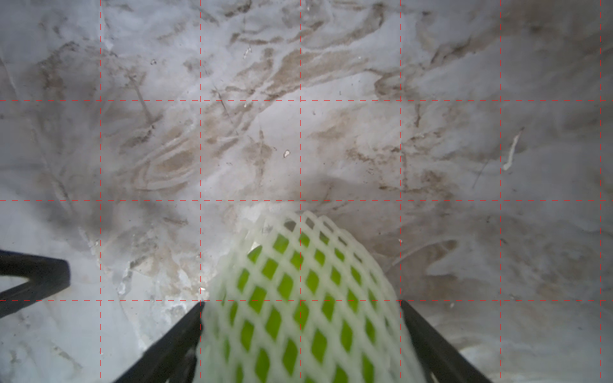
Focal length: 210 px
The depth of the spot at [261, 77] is 0.123 metres.
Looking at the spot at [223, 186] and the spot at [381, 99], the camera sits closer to the spot at [381, 99].
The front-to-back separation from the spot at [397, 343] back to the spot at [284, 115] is 0.048 metres.
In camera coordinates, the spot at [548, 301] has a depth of 0.102 metres.
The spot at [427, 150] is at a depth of 0.108 metres.
